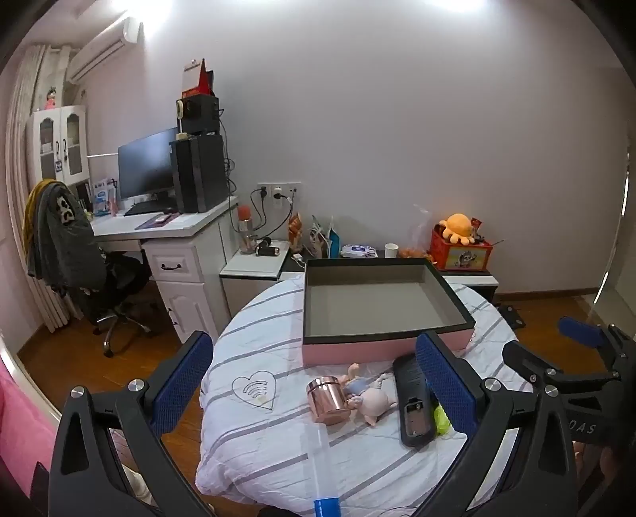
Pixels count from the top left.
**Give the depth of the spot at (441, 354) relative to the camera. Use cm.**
8.4 cm

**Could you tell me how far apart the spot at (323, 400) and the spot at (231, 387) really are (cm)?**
13.7 cm

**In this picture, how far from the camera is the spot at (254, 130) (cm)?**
117.5 cm

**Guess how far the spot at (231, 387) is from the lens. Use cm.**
30.3 cm

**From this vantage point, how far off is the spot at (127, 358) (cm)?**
108.9 cm

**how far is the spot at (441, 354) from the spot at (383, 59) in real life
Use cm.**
141.9 cm

